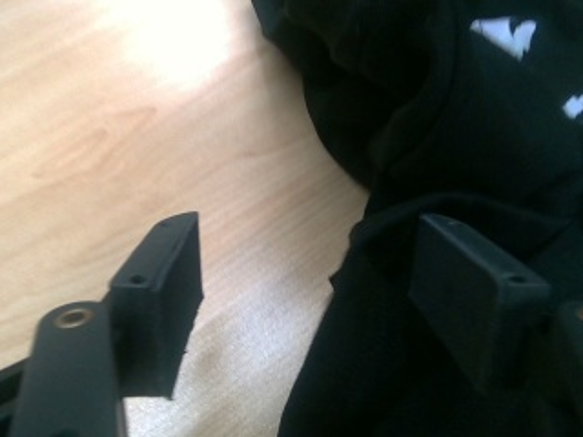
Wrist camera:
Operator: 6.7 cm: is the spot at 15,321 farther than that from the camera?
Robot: Yes
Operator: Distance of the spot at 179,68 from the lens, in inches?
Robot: 8.0 in
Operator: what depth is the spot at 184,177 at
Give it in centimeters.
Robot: 17.0 cm
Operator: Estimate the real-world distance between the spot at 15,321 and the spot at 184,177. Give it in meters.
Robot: 0.083 m
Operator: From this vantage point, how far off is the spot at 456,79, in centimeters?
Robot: 13.1 cm
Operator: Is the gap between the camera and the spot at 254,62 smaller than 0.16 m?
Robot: No
